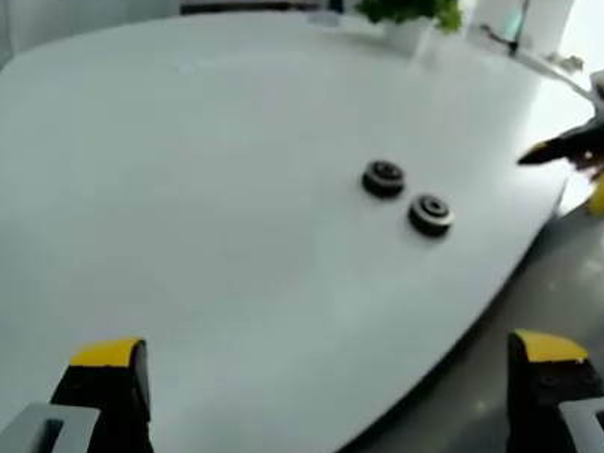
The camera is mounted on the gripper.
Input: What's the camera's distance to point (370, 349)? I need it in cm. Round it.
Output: 19 cm
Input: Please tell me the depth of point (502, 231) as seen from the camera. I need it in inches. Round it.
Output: 11 in
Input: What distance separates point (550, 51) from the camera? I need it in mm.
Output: 3119 mm
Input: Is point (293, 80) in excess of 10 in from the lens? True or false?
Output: True
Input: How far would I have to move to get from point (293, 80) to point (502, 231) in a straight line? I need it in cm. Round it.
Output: 40 cm
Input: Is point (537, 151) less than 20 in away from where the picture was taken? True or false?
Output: True
